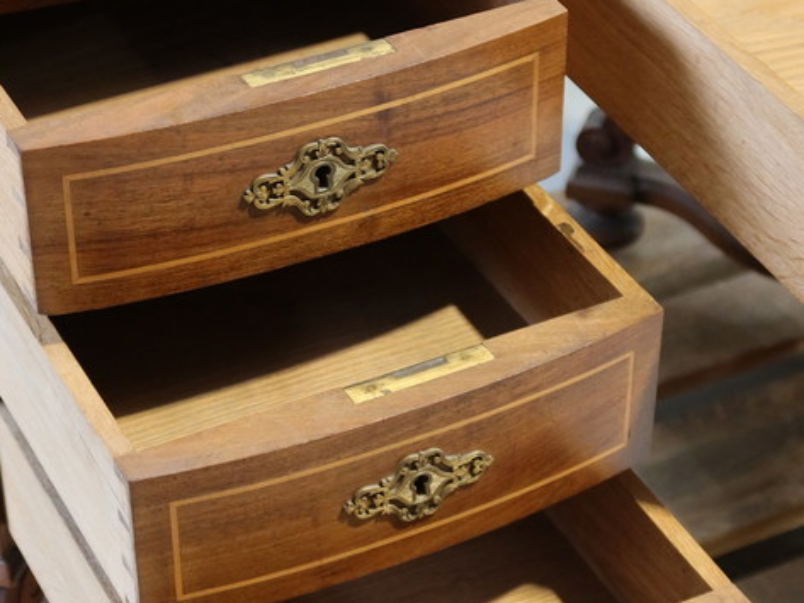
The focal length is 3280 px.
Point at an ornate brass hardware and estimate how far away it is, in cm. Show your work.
Position in the image: (320, 177)
Opposite edges: (245, 201), (396, 150)
Span in the image = sqrt((396 - 245)^2 + (201 - 150)^2) = 159 px
Real span ≈ 9.1 cm
Depth = focal length * real span / span in the image = 3280 * 9.1 / 159 = 187.7 cm
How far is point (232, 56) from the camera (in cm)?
207.4
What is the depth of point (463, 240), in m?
2.152
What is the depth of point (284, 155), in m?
1.850
